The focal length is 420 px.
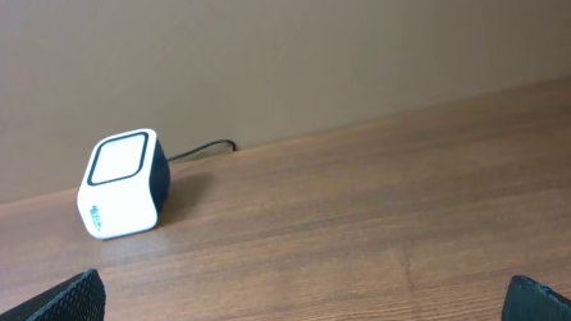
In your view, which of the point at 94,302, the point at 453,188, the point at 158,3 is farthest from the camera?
the point at 158,3

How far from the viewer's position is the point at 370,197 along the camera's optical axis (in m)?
0.45

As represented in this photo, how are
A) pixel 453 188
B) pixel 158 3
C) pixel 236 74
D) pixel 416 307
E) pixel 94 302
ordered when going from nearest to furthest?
pixel 94 302
pixel 416 307
pixel 453 188
pixel 158 3
pixel 236 74

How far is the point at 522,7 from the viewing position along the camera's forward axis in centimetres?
54.2

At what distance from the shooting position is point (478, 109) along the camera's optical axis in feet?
1.87

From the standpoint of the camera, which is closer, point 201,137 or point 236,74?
point 236,74

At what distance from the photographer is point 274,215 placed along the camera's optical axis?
0.47 m

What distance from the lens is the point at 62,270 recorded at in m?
0.48

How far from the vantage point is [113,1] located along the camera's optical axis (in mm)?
546

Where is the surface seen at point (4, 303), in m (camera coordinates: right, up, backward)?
(-0.294, -0.150, -0.451)

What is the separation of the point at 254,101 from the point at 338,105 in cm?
12.5

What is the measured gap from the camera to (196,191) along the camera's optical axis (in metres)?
0.56

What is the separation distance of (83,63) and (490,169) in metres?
0.55

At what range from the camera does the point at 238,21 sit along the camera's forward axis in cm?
55.6

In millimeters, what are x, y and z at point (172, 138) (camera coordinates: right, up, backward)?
(-173, 34, -643)

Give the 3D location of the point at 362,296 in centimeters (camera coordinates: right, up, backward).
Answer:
(6.2, -10.8, -33.4)

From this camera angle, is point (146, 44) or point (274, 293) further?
point (146, 44)

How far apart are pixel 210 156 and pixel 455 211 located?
1.259 ft

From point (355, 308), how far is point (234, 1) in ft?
1.35

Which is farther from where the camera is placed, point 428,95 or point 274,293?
point 428,95

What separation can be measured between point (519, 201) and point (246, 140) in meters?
0.39

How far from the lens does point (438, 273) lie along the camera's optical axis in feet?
1.10

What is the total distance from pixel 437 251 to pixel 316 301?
0.11 metres
